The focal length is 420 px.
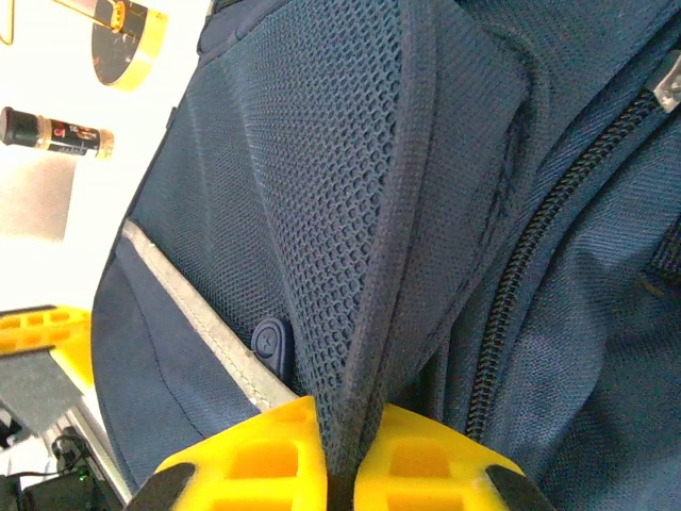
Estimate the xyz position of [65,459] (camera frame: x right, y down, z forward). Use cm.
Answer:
(-34.9, 25.4, 52.6)

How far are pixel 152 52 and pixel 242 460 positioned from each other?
19.35 inches

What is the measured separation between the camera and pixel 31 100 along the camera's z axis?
588 mm

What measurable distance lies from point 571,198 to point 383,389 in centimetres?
7.5

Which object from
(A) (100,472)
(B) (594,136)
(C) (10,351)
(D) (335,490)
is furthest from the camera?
(A) (100,472)

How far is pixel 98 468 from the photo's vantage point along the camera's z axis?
495mm

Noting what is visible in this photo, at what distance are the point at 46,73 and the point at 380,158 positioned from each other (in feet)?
2.338

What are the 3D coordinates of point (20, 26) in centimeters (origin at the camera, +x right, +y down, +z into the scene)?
(-42.8, -31.2, 55.8)

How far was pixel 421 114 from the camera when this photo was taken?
7.5 cm

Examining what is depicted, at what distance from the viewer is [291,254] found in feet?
0.287

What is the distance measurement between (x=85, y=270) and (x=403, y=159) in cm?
59.7

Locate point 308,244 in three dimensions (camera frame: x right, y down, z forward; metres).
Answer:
(-0.006, -0.003, 0.084)

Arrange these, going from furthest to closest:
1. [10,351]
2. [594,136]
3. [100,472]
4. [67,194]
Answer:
[67,194], [100,472], [10,351], [594,136]

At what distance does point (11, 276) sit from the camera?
0.638 metres

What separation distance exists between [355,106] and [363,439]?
0.204 feet

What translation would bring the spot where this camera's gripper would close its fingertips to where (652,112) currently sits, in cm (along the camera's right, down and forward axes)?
(7.9, -7.3, 1.2)

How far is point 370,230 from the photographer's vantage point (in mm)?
76

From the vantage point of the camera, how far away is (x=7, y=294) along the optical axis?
0.643 metres

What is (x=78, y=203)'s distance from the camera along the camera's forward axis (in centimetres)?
58.1

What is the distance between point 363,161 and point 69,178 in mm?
724

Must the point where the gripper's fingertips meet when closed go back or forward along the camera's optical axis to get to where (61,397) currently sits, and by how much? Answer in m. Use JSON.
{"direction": "forward", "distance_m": 0.142}

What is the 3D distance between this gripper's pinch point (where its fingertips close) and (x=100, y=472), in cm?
53.5

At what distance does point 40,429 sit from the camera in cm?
23.2

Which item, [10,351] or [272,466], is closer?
[272,466]

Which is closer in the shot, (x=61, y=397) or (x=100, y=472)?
(x=61, y=397)

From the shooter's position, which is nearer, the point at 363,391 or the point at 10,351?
the point at 363,391

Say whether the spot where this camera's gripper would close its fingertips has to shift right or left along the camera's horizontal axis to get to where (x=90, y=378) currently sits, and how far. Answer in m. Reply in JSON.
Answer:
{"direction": "left", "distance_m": 0.142}
